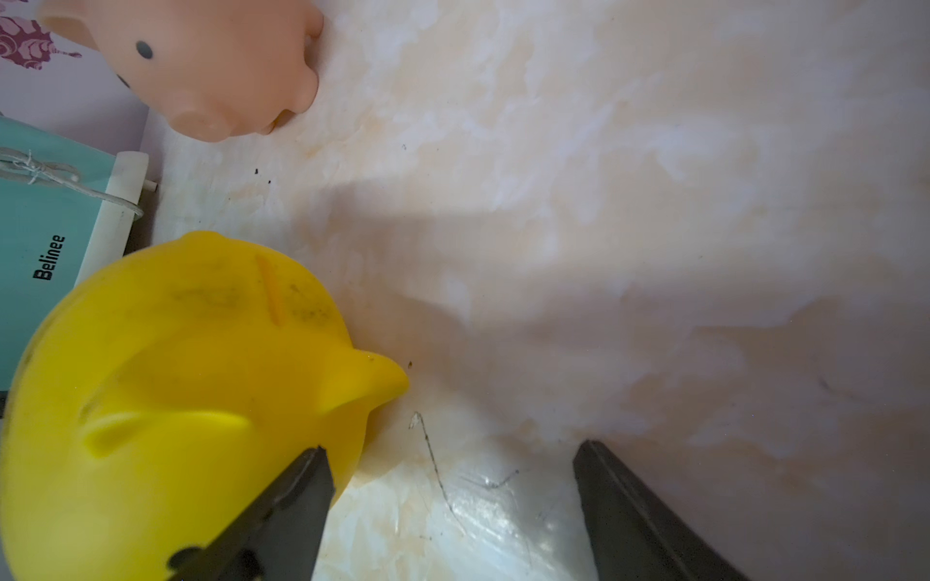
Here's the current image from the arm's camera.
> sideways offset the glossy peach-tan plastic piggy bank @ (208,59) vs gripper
5 inches to the left
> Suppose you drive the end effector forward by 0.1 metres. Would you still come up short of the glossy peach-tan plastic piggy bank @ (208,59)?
yes
